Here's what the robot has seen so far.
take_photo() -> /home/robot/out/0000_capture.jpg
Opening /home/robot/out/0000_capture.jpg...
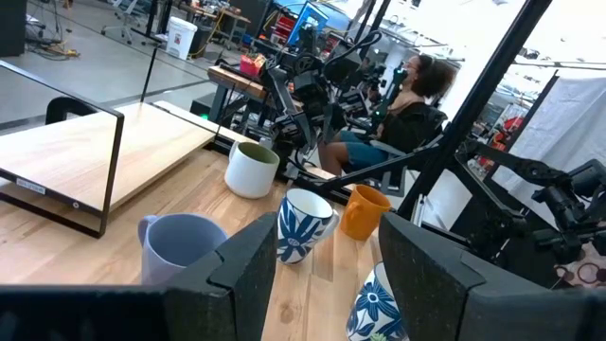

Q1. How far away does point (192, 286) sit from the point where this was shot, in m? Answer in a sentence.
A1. Point (192, 286) lies at roughly 0.058 m from the camera.

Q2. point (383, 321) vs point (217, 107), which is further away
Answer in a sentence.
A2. Of the pair point (383, 321) and point (217, 107), the one farther out is point (217, 107).

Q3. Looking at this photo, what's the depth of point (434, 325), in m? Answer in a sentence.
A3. Relative to the camera, point (434, 325) sits at a depth of 0.073 m.

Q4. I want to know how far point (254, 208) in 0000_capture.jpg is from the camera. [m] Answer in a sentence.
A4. The estimated depth of point (254, 208) in 0000_capture.jpg from the camera is 0.628 m.

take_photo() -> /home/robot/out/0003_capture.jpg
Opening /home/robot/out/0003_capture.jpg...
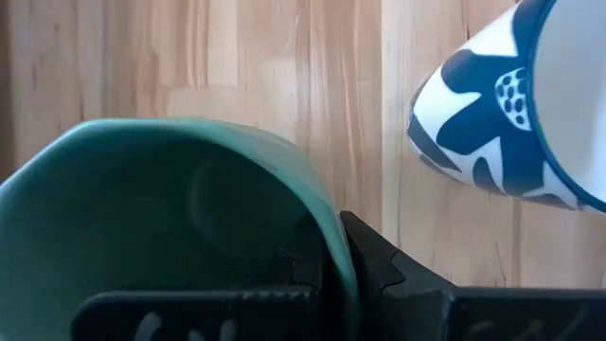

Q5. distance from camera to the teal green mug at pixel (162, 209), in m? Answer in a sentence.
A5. From the viewpoint of this photo, the teal green mug at pixel (162, 209) is 0.137 m away.

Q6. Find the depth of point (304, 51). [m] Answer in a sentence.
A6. Measured from the camera, point (304, 51) is 0.185 m away.

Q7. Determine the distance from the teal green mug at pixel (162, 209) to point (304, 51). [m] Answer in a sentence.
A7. Point (304, 51) lies at a distance from the teal green mug at pixel (162, 209) of about 0.120 m.

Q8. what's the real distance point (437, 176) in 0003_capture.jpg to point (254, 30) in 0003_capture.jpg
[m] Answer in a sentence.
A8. Point (437, 176) in 0003_capture.jpg and point (254, 30) in 0003_capture.jpg are 0.144 m apart.

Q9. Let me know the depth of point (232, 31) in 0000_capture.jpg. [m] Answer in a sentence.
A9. The camera is separated from point (232, 31) in 0000_capture.jpg by 4.938 m.

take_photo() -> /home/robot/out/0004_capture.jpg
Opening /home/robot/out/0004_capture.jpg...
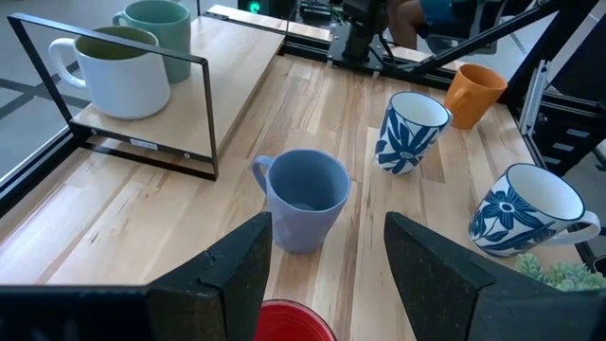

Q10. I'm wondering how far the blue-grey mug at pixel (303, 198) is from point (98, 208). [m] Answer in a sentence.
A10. In the real scene, point (98, 208) and the blue-grey mug at pixel (303, 198) are separated by 0.250 m, point to point.

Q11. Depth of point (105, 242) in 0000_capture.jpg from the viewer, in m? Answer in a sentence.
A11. The camera depth at point (105, 242) in 0000_capture.jpg is 0.402 m.

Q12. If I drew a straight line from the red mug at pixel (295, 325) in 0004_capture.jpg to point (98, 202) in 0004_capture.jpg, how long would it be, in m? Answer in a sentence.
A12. Taking depth into account, the red mug at pixel (295, 325) in 0004_capture.jpg and point (98, 202) in 0004_capture.jpg are 0.293 m apart.

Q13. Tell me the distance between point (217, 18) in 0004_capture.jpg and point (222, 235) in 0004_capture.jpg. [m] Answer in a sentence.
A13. Between point (217, 18) in 0004_capture.jpg and point (222, 235) in 0004_capture.jpg, the distance is 0.575 m.

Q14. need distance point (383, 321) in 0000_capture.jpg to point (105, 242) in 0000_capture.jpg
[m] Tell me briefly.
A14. Straight-line distance, point (383, 321) in 0000_capture.jpg to point (105, 242) in 0000_capture.jpg: 0.373 m.

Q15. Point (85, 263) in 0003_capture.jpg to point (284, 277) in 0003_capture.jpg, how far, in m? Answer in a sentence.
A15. The distance of point (85, 263) in 0003_capture.jpg from point (284, 277) in 0003_capture.jpg is about 0.083 m.

